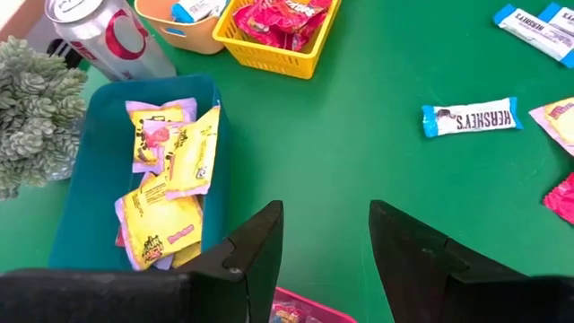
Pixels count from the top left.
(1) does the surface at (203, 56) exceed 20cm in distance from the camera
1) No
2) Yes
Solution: 2) Yes
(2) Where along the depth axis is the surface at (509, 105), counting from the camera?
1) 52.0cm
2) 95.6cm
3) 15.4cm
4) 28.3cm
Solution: 4) 28.3cm
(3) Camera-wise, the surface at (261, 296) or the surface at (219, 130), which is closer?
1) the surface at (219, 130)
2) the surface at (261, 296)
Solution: 2) the surface at (261, 296)
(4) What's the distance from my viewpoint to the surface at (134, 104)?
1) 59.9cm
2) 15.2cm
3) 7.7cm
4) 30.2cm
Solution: 4) 30.2cm
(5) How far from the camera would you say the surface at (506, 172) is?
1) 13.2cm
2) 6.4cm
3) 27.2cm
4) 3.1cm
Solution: 3) 27.2cm
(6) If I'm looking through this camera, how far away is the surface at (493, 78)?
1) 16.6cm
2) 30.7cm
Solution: 2) 30.7cm
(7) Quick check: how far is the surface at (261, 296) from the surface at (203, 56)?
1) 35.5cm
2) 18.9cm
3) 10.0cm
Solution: 1) 35.5cm
